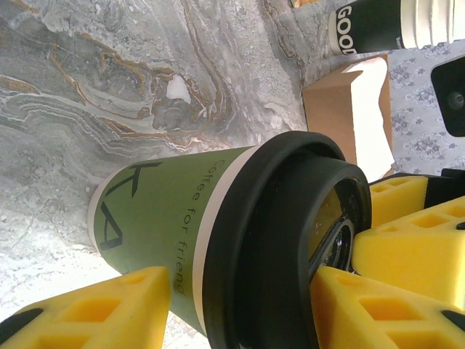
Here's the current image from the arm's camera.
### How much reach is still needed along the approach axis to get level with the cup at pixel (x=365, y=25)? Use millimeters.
350 mm

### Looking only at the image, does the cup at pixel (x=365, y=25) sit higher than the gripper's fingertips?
yes

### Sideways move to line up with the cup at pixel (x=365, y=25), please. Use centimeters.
right 16.4 cm

